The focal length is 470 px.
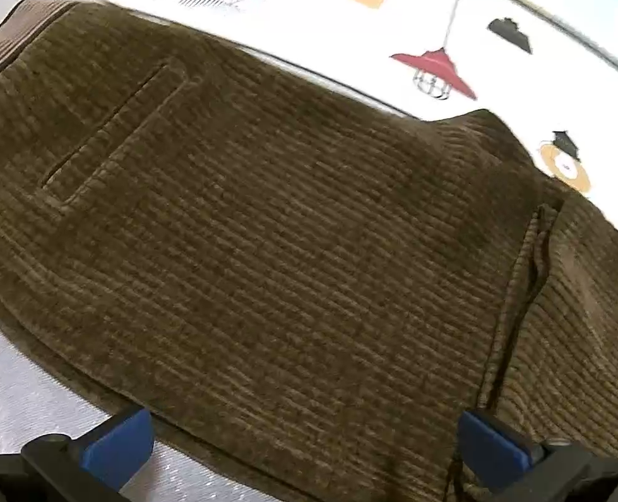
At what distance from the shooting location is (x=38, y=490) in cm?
7.7

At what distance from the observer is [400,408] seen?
22.4cm

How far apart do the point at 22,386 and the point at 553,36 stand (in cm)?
64.5

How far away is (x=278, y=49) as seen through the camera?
347 millimetres

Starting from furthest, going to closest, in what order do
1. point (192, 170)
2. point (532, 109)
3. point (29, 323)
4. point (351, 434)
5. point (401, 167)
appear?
point (532, 109) > point (401, 167) > point (192, 170) > point (351, 434) > point (29, 323)

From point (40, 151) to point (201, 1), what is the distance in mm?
222

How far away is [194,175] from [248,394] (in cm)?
11.9

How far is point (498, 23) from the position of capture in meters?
0.468

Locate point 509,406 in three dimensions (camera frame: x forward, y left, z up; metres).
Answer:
(0.227, -0.108, -0.081)

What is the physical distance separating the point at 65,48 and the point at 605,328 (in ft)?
1.224

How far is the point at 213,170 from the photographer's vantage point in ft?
0.838

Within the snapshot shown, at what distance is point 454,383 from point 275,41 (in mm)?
284

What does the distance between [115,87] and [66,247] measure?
9.6 cm

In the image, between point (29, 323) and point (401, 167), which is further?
point (401, 167)

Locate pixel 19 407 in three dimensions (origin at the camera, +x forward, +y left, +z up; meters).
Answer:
(0.185, 0.139, -0.071)

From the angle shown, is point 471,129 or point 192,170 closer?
point 192,170

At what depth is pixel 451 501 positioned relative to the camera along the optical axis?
20.4 cm

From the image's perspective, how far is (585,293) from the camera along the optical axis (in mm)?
265

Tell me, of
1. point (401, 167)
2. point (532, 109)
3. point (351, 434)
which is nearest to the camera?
point (351, 434)

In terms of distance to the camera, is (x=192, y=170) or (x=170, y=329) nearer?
(x=170, y=329)

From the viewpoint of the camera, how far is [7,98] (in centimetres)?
20.5

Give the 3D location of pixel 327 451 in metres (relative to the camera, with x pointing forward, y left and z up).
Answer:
(0.202, -0.008, -0.091)

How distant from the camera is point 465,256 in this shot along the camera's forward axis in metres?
0.274
